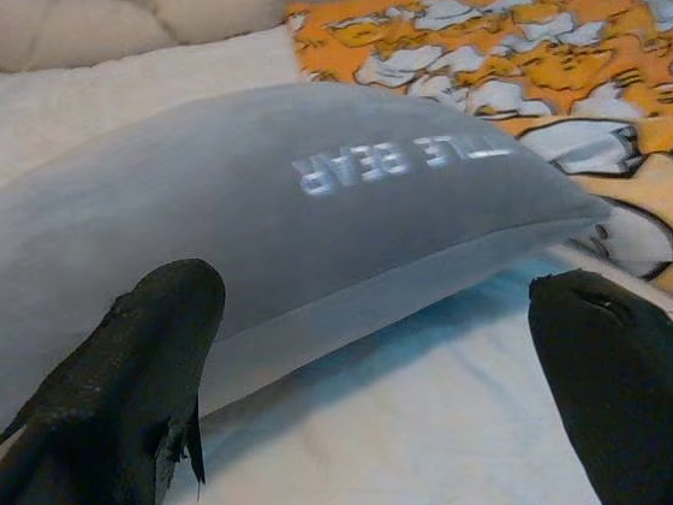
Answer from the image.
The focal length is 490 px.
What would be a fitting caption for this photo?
Gripper reaching for a grey pillow
does pixel x=274, y=100 sit closer to the lens than pixel x=155, y=237 does
No.
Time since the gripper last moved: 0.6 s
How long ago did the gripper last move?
The gripper last moved 0.6 s ago.
Taking pixel x=584, y=340 as the reference, how far behind it is the grey pillow seen at x=305, y=214 in depth in centimeters? Leave out the unit.
16.1
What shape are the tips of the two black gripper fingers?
Rounded and blunt
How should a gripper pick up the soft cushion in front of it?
Pinch it gently by an edge
